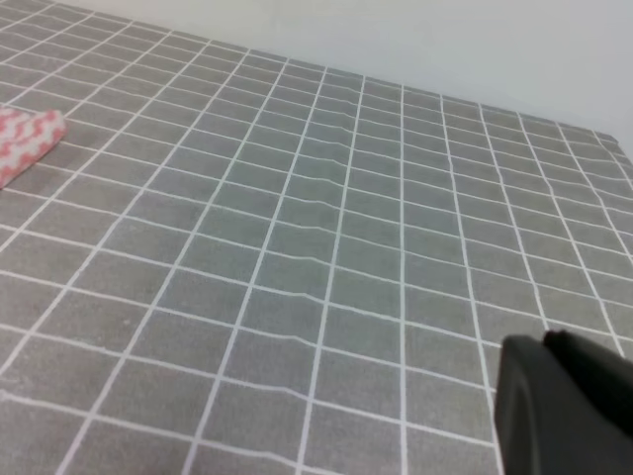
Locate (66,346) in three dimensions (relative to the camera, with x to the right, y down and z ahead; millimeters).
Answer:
(-118, 45, 300)

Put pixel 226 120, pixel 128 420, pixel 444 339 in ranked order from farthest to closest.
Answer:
pixel 226 120
pixel 444 339
pixel 128 420

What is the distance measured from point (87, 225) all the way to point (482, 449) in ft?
0.879

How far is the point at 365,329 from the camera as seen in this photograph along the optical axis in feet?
1.171

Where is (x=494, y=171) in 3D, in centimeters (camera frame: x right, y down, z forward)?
(18.5, -8.2, 59.5)

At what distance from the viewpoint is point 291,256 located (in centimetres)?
40.3

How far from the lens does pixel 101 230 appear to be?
0.384 m

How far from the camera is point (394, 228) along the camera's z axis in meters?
0.464

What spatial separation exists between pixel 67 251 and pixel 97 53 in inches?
13.96

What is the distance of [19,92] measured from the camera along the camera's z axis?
1.714 feet

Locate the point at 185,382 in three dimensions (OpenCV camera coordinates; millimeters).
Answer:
(-59, 63, 296)

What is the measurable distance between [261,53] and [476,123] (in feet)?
0.902

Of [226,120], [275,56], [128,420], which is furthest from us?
[275,56]

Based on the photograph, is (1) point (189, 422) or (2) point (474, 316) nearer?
(1) point (189, 422)

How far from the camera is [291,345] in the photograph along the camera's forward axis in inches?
13.09

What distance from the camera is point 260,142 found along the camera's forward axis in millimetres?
542

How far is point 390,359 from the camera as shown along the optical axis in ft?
1.114

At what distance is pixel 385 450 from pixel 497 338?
128 millimetres

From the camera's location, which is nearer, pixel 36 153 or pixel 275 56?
pixel 36 153

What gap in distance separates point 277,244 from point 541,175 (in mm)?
335

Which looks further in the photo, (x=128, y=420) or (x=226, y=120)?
(x=226, y=120)

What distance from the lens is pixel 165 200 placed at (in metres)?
0.429

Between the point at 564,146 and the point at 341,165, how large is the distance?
31.1 centimetres
